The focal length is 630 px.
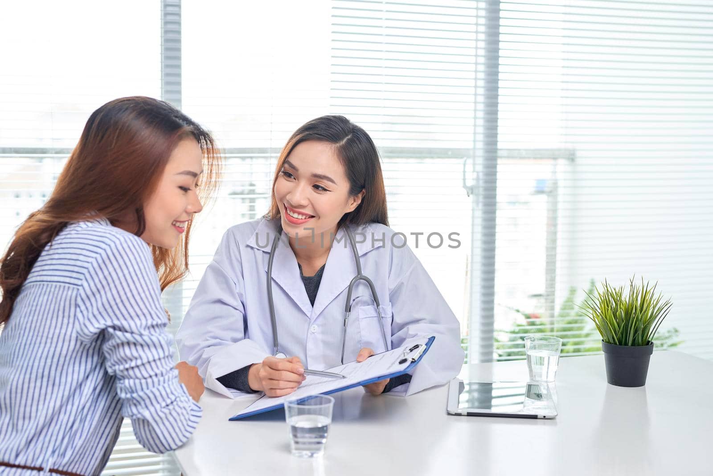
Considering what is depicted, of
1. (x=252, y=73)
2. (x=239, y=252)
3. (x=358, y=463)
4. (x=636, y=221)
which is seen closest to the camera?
(x=358, y=463)

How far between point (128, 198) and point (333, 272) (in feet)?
2.26

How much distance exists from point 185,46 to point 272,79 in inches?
14.0

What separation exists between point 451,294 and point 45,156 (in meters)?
1.76

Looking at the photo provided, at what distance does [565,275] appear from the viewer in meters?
2.95

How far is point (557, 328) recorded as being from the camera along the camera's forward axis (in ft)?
9.69

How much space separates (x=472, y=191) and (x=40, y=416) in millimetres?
2143

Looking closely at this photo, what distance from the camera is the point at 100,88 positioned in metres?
2.38

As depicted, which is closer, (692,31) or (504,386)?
(504,386)

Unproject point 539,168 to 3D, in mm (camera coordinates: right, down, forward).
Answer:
(841, -319, 2875)

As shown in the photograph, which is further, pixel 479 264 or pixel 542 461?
pixel 479 264

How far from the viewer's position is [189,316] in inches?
60.9

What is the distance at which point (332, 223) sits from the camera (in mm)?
1693

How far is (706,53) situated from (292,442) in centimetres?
300

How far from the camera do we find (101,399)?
1.03 m

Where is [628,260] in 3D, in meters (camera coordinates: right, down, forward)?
(1.31, 0.11, 3.01)

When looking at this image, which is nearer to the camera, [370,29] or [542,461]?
[542,461]

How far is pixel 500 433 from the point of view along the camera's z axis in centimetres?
118

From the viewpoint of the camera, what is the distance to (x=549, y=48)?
2.83 meters

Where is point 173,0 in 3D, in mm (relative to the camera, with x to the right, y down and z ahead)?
(-707, -914, 2410)

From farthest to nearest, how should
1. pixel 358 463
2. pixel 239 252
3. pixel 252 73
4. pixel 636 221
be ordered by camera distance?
pixel 636 221 → pixel 252 73 → pixel 239 252 → pixel 358 463

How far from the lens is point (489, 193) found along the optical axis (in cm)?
282

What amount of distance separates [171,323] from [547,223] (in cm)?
174
